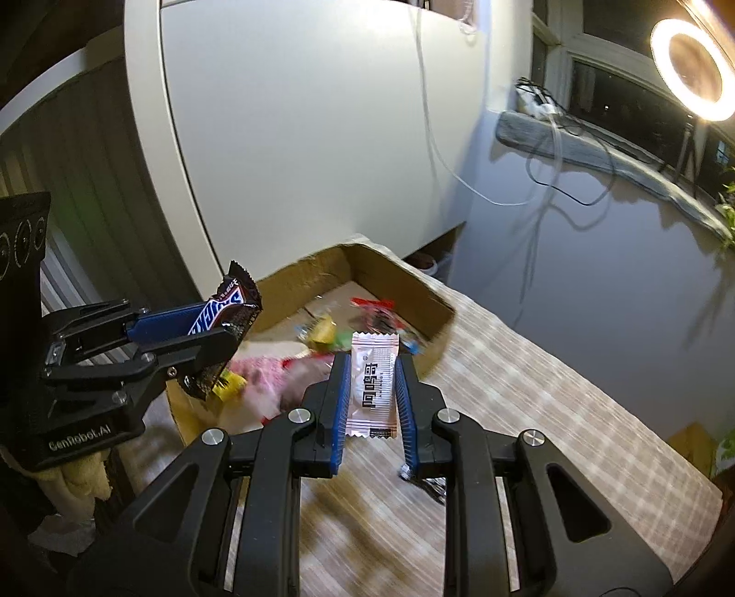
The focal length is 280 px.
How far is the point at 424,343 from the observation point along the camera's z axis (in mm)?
296

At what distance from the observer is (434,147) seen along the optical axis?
49.7 centimetres

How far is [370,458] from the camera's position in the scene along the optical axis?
21.4 cm

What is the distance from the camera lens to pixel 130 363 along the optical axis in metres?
0.09

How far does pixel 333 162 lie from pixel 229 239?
0.18 metres

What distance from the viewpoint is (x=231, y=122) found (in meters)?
0.25

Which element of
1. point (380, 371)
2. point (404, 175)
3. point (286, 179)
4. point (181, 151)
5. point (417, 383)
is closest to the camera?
point (417, 383)

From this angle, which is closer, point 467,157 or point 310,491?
point 310,491

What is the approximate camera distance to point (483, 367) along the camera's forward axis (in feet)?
0.90

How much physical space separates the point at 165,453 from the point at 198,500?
0.842 feet

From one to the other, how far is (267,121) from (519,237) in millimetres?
620

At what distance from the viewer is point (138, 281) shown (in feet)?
1.17

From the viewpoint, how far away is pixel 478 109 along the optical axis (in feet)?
1.70

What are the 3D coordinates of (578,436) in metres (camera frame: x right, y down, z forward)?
(0.213, 0.149, 0.200)

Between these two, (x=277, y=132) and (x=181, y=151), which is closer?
(x=181, y=151)

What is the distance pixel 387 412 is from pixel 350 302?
0.768 feet

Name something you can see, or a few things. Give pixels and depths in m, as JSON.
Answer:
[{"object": "checked tabletop", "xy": [528, 413], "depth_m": 0.230}, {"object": "white sachet", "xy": [372, 384], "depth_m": 0.120}]

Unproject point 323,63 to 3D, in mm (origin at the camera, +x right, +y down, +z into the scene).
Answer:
(-57, -289, 271)
